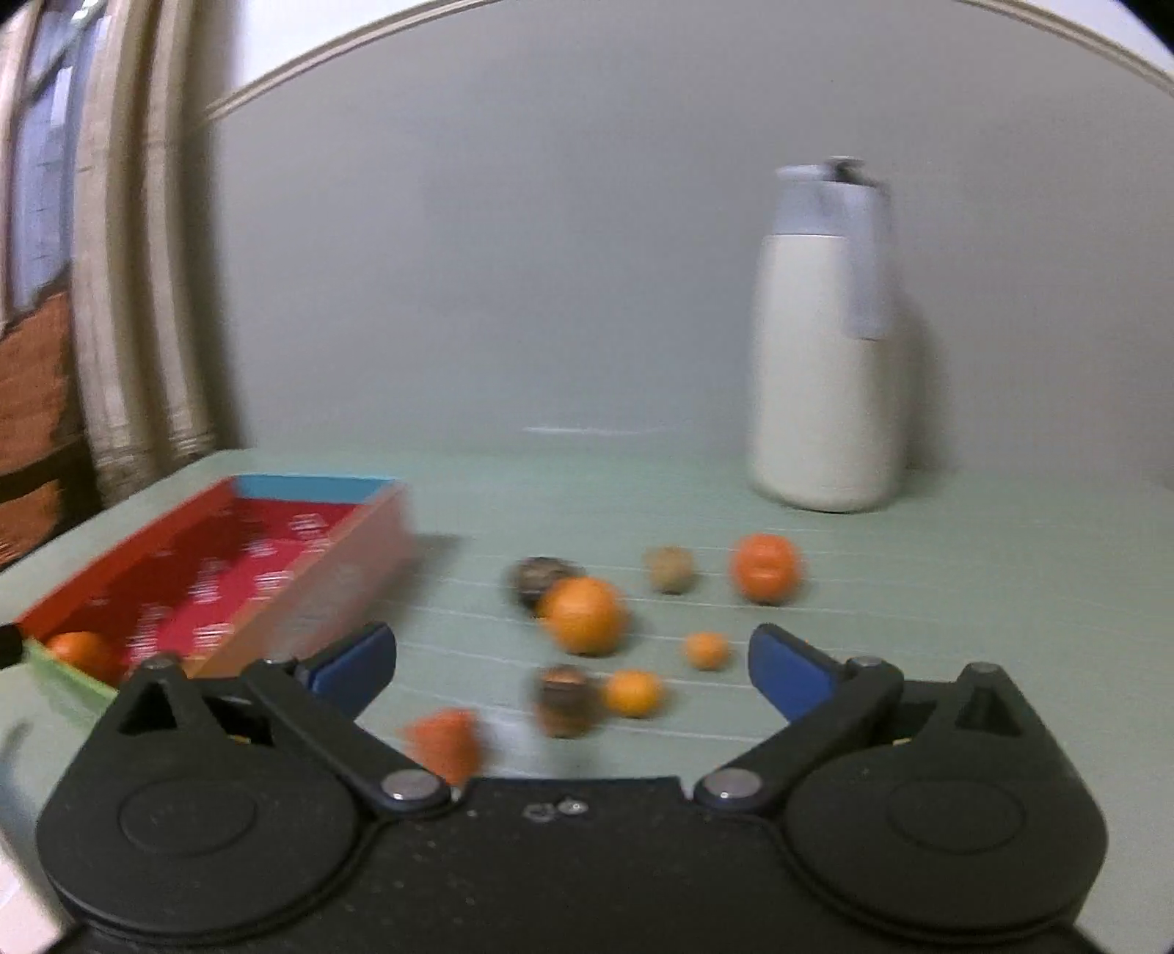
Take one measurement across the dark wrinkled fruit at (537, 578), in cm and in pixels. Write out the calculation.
Physical span: about 3.3 cm
Edge pixels: (513, 597), (562, 559)
Span in the image = sqrt((562 - 513)^2 + (597 - 559)^2) = 62 px
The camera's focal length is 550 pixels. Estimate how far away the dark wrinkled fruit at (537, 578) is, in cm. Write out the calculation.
Distance = focal length * physical span / span in the image = 550 * 3.3 / 62 = 29.3 cm
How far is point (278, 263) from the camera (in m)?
0.584
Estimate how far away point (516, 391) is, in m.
0.557
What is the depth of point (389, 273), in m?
0.548
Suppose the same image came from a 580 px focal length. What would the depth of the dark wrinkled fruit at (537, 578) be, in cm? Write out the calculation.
Distance = focal length * physical span / span in the image = 580 * 3.3 / 62 = 30.9 cm
